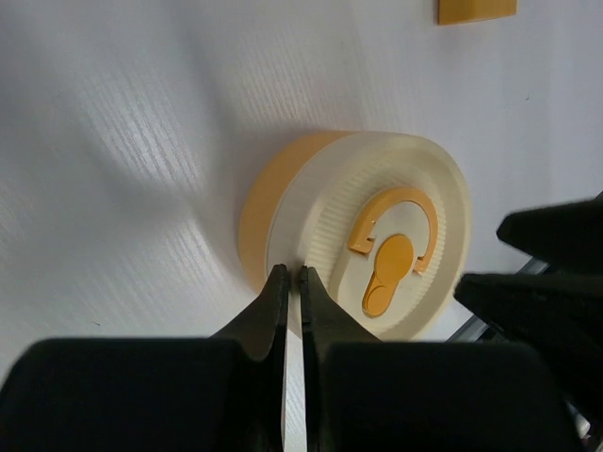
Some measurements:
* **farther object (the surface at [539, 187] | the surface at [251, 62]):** the surface at [539, 187]
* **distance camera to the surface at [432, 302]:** 19.6cm
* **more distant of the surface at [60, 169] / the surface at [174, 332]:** the surface at [174, 332]
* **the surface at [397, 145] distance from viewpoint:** 15.1cm
